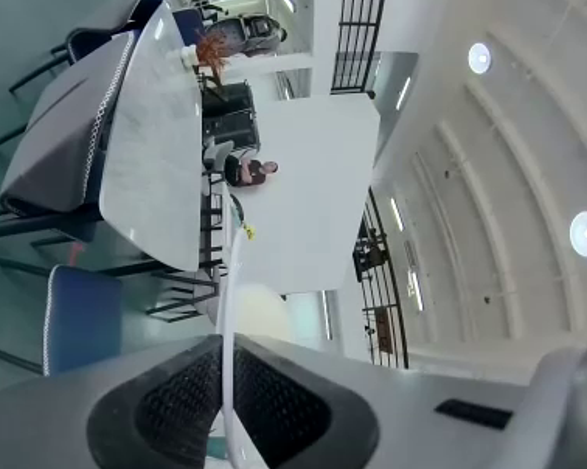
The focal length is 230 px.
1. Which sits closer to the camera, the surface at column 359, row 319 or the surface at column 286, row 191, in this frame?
the surface at column 286, row 191
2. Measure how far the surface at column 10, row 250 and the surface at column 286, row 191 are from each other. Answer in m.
3.67 m
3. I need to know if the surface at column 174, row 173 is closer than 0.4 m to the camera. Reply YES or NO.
NO
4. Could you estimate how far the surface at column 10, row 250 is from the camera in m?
0.50 m
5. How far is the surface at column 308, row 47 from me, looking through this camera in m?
3.89 m
